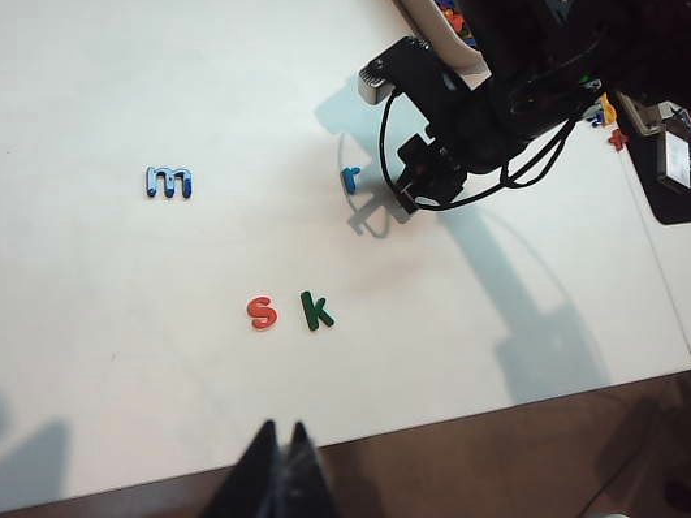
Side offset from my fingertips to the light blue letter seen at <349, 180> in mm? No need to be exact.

right 13

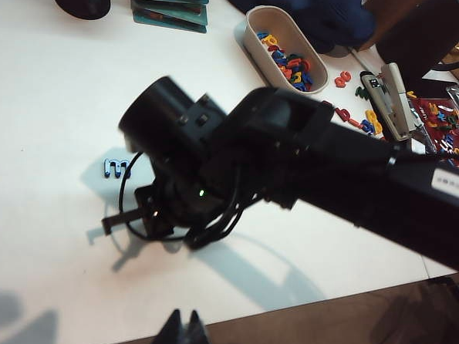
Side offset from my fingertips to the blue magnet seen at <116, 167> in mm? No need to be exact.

left 130

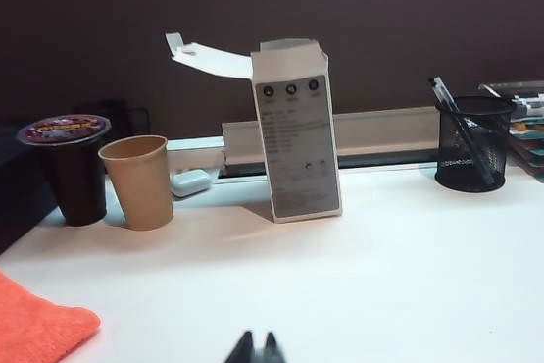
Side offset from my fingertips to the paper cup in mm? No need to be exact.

left 173

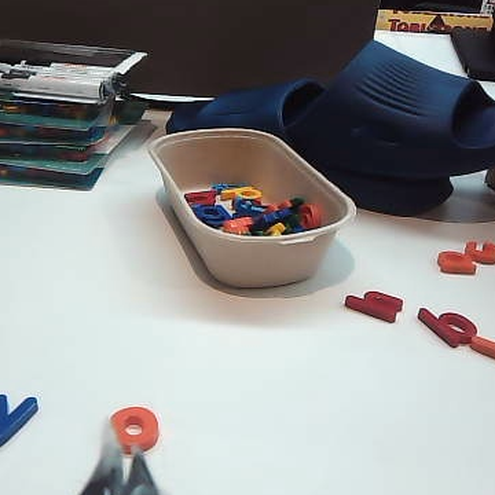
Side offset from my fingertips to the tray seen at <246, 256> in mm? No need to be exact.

right 44

